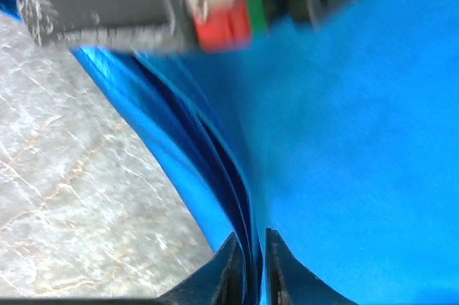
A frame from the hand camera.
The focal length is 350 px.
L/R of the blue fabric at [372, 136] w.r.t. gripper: right
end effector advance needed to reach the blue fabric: 1.5 inches
